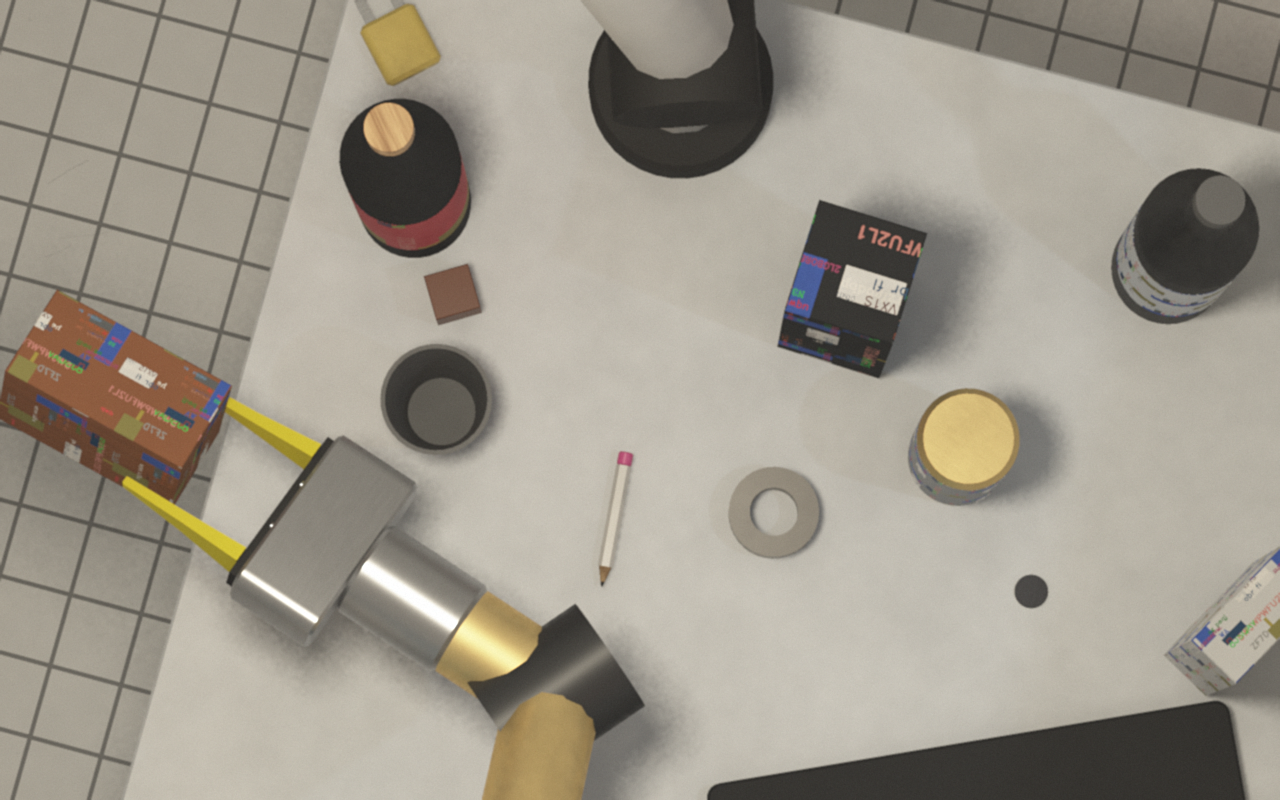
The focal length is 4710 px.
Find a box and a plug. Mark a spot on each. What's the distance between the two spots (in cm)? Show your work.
Box: at (112, 399), depth ≈ 291.5 cm
Plug: at (398, 42), depth ≈ 315.6 cm
Difference across the image ≈ 29.1 cm
Depth difference = 315.6 - 291.5 = 24.1 cm
Straight-line distance = sqrt(difference across the image^2 + depth difference^2) = sqrt(29.1^2 + 24.1^2) = 37.8 cm
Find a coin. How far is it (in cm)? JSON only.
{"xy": [1031, 591], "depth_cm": 312.4}
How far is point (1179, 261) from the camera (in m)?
2.941
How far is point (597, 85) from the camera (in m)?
3.130
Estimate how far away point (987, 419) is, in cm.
301.7
